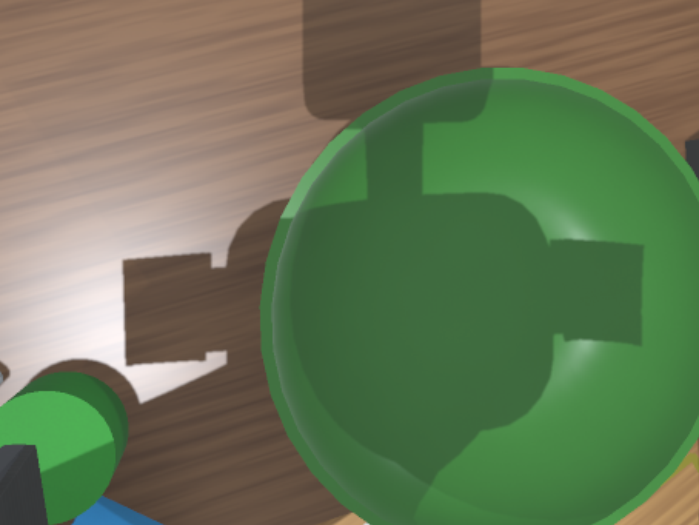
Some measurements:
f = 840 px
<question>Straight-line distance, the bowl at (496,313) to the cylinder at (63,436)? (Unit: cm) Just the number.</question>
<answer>13</answer>
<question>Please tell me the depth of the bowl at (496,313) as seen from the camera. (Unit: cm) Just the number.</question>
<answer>26</answer>
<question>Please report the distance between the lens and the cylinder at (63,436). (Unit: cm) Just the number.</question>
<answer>22</answer>
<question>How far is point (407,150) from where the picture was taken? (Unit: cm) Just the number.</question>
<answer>24</answer>
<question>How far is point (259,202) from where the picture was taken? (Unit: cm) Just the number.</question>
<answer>25</answer>
